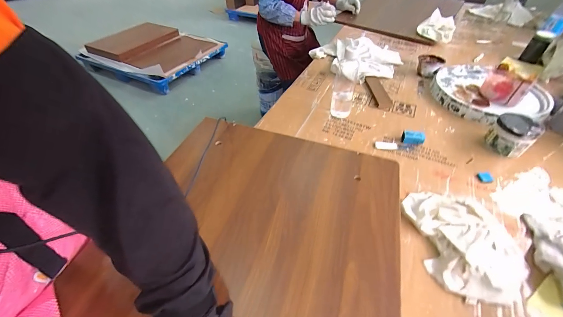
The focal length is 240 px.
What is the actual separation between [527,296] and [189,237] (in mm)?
506

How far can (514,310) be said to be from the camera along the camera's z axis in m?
0.364

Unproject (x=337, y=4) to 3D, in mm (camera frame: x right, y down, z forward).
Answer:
(273, -755, 1200)

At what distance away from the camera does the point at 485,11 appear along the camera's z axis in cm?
114.8

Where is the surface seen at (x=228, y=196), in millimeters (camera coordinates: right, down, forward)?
(-106, 76, 489)

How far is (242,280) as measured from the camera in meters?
0.375

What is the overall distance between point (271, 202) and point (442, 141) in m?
0.454

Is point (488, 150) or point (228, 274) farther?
point (488, 150)

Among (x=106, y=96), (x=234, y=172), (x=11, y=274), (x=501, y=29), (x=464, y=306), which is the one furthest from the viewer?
(x=501, y=29)

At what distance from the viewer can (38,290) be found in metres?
0.343

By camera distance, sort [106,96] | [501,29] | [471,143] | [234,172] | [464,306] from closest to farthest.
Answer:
1. [106,96]
2. [464,306]
3. [234,172]
4. [471,143]
5. [501,29]

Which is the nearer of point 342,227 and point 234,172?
point 342,227

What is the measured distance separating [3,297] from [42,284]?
56 mm

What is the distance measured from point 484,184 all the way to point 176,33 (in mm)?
2677

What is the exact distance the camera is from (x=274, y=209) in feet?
1.523

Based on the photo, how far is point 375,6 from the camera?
1298 millimetres

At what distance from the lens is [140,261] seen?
0.233m

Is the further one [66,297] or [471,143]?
[471,143]

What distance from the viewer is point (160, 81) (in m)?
1.998

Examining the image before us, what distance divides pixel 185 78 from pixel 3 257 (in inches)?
85.88

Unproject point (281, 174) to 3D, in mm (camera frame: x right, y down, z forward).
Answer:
(1, 34, 521)

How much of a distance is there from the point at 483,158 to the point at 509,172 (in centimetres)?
6.9

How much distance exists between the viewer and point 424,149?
590 mm
